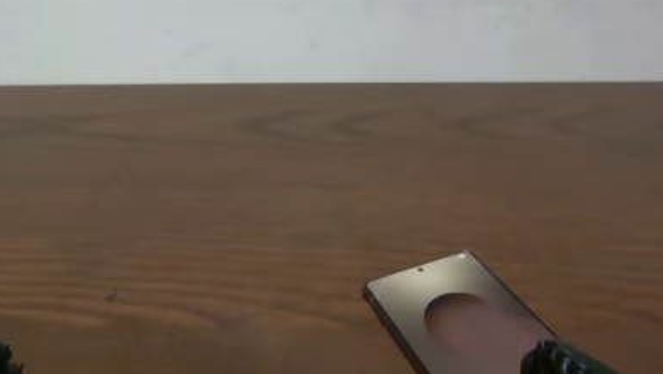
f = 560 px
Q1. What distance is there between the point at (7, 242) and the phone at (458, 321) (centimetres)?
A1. approx. 30.0 centimetres

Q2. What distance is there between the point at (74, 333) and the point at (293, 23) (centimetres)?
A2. approx. 38.3 centimetres

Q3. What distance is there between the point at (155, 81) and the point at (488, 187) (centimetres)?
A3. approx. 36.4 centimetres

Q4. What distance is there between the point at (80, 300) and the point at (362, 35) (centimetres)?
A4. approx. 39.2 centimetres

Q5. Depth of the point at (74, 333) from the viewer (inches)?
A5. approx. 12.0 inches

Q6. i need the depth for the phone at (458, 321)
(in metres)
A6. approx. 0.320 metres

